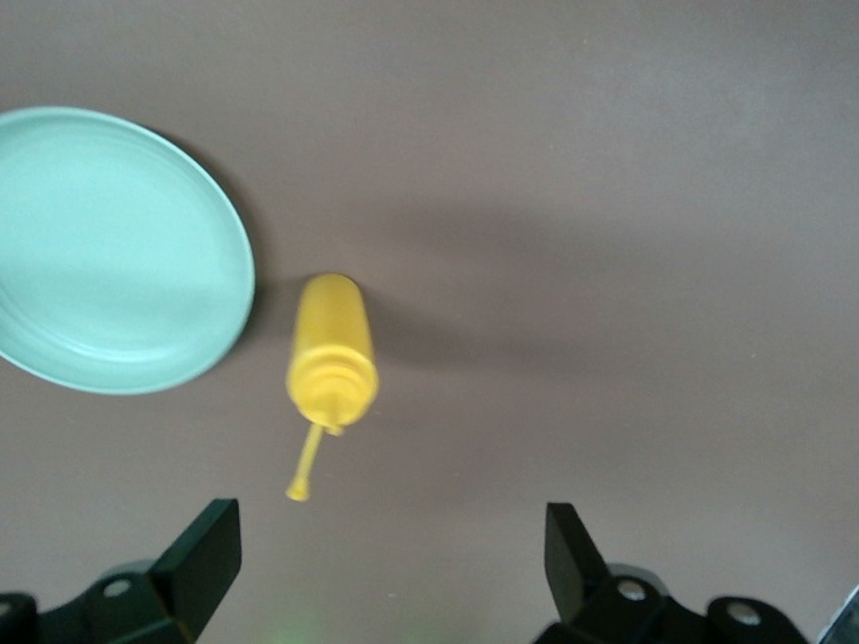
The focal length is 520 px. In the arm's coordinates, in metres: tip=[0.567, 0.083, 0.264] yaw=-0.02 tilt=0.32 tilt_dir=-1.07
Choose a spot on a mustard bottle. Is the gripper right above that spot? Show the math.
Mustard bottle: pixel (330, 357)
Where the gripper would land: (359, 273)
Error right in the image ~ -0.021 m
Error up in the image ~ -0.003 m
Image right, in the arm's axes = (cos(yaw), sin(yaw)) = (cos(-0.02), sin(-0.02)) = (1.000, -0.020)
Image up, in the arm's axes = (-sin(yaw), cos(yaw)) = (0.020, 1.000)
Move = error right * image right + error up * image up = -0.021 * (1.000, -0.020) + (-0.003) * (0.020, 1.000) = (-0.021, -0.003) m
Target = tip + move = (0.567, 0.083) + (-0.021, -0.003) = (0.546, 0.080) m
Length of the move = sqrt((-0.021)**2 + (-0.003)**2) = 0.021 m
Lined up (within 0.02 m)? 0.021 >= 0.02, so no
